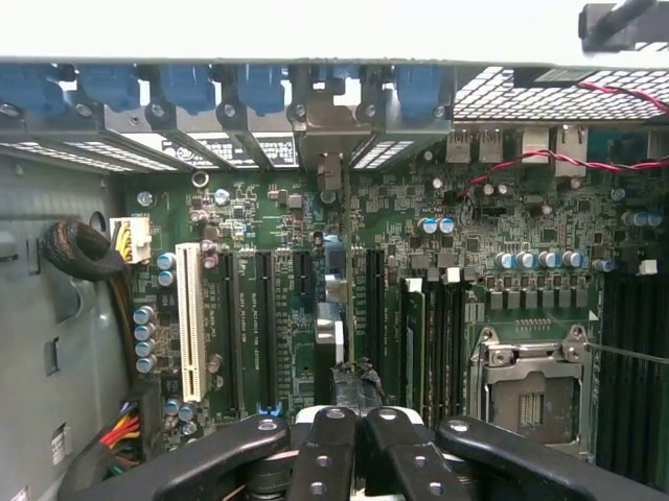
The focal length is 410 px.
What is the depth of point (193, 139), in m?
0.14
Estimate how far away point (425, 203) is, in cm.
23.4
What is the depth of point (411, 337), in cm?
22.2
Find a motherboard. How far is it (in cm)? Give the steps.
Pixel: (440, 282)
Edge pixels: (133, 287), (603, 299)
Size in the image = √((603 - 133)² + (299 - 287)²) = 470 px
Actual size ≈ 27.4 cm
Distance = focal length × actual size / size in the image = 410 × 27.4 / 470 = 23.9 cm
